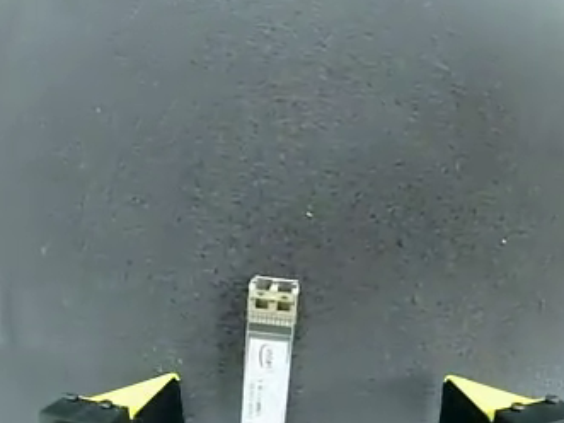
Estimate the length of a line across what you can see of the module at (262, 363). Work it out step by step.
Physical size ≈ 1.4 cm
Edge pixels: (244, 362), (290, 365)
Apparent size = √((290 - 244)² + (365 - 362)²) = 46 px
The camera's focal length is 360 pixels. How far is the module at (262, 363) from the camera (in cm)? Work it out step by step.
Distance from the camera = focal length × physical size / apparent size = 360 × 1.4 / 46 = 11.0 cm
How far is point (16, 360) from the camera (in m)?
0.10
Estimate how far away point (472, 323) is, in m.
0.11
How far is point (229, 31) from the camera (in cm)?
10.6
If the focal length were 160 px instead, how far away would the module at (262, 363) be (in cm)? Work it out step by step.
Distance from the camera = focal length × physical size / apparent size = 160 × 1.4 / 46 = 4.9 cm
